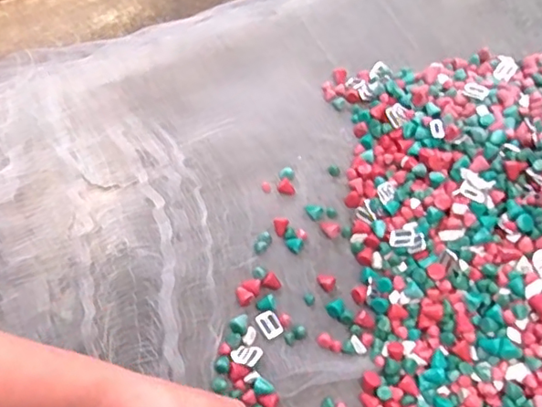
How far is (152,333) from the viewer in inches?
18.53

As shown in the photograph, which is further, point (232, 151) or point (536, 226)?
point (232, 151)

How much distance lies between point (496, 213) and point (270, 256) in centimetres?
20.2

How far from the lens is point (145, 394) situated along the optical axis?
338 mm

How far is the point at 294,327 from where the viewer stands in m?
0.493

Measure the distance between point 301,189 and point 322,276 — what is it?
0.303ft

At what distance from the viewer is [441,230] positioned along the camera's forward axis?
49.9 centimetres

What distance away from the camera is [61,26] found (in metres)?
0.845

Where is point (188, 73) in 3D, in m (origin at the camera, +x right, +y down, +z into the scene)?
(-0.087, -0.137, 0.597)

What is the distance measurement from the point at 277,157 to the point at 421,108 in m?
0.149

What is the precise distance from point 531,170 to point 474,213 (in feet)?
0.188

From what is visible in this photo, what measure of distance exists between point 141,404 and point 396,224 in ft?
0.929

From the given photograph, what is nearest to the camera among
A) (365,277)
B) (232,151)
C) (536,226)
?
(536,226)

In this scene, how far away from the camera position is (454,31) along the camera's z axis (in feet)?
2.029

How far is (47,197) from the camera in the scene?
52.9 cm

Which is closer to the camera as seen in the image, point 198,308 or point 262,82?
point 198,308

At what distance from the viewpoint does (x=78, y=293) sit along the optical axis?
505mm

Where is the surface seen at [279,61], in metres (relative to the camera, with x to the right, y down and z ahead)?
(0.009, -0.153, 0.610)

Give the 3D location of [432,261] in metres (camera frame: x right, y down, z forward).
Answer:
(0.141, 0.050, 0.492)

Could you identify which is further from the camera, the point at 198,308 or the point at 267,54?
the point at 267,54

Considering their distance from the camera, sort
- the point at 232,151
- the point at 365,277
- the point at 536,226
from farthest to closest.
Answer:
the point at 232,151 > the point at 365,277 > the point at 536,226

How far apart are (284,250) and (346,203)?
0.077 m

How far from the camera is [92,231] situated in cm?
52.3
